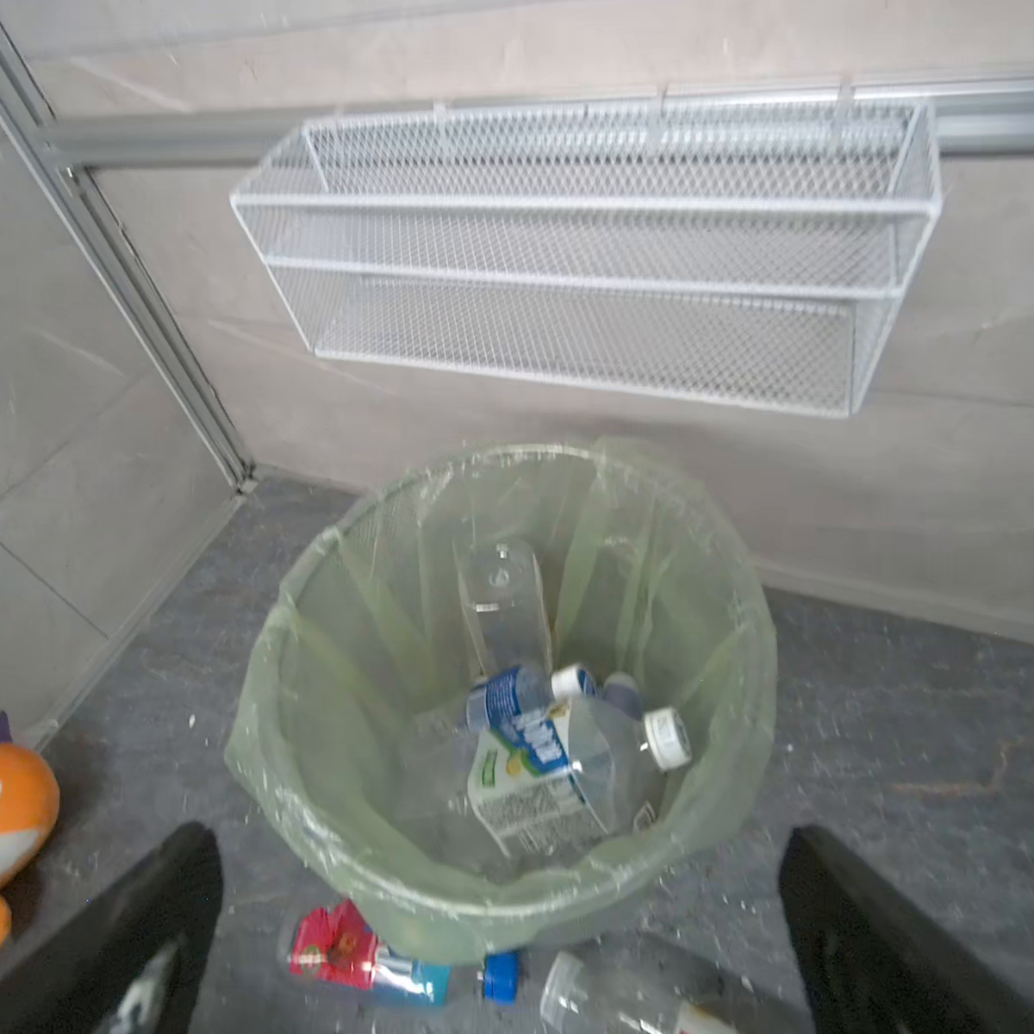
Hey, how wide's the translucent pale green bag at (x=657, y=608), in mm? A rough figure will do. Answer in JSON.

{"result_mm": 262}

